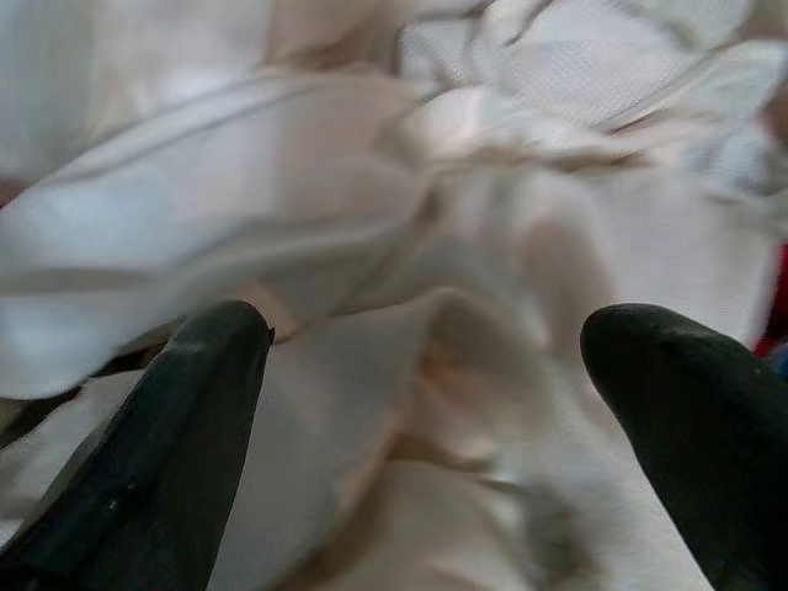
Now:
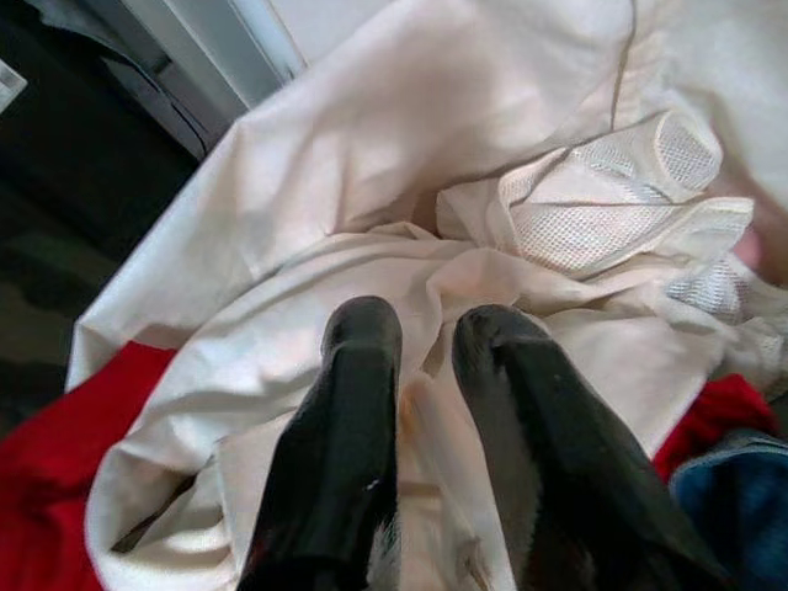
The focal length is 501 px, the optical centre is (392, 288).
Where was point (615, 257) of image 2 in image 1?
[633, 112]
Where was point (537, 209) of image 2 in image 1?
[538, 48]
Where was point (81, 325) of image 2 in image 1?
out of view
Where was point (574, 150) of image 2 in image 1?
out of view
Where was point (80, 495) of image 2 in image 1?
out of view
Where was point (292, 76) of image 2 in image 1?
out of view
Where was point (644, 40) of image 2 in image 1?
out of view
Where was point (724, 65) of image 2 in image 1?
out of view
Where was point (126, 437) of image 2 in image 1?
out of view
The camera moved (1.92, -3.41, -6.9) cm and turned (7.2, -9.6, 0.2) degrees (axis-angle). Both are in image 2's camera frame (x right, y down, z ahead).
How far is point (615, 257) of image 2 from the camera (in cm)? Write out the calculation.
Same point in image 1: (633, 112)
Lens distortion: small
With the camera's turn undone = (633, 112) rotated by (-7.2, 9.6, -0.2) degrees = (734, 165)
Disparity in x = 734 - 615 = 119 px
Pixels from centre = 734 - 392 = 342 px
Depth = (focal length * move right - pixels from centre * move ahead) / disparity = (501 * 1.92 - 342 * (-6.9)) / 119 = (961.92 - (-2359.8)) / 119 = 3321.72 / 119 = 27.9 cm
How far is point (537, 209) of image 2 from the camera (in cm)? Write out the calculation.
Same point in image 1: (538, 48)
Lens distortion: small
With the camera's turn undone = (538, 48) rotated by (-7.2, 9.6, -0.2) degrees = (623, 108)
Disparity in y = 108 - 209 = -101 px
Pixels from centre = 108 - 288 = -180 px
Depth = (focal length * move down - pixels from centre * move ahead) / disparity = (501 * (-3.41) - (-180) * (-6.9)) / (-101) = (-1708.41 - 1242) / (-101) = -2950.41 / (-101) = 29.2 cm
